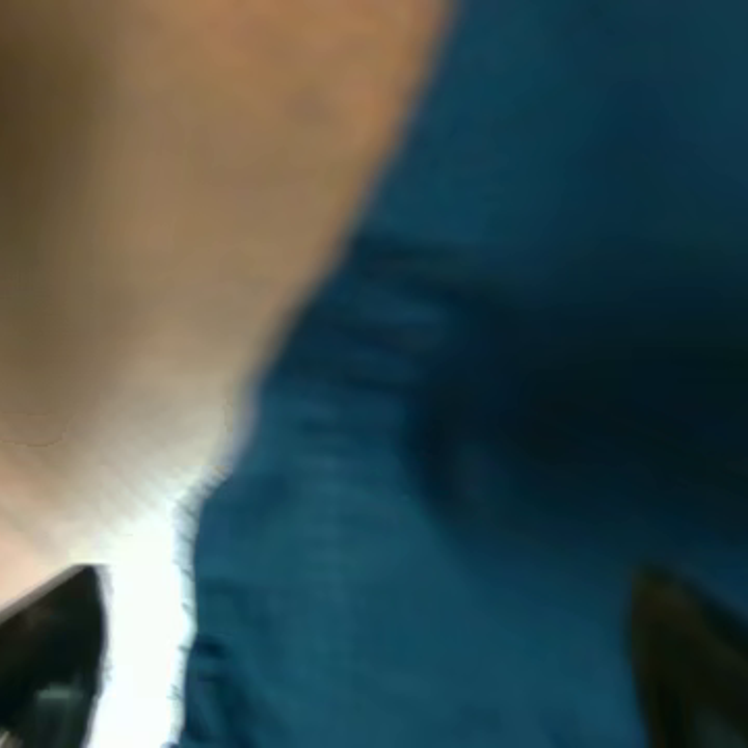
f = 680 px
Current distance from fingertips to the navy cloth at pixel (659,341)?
15.1 cm
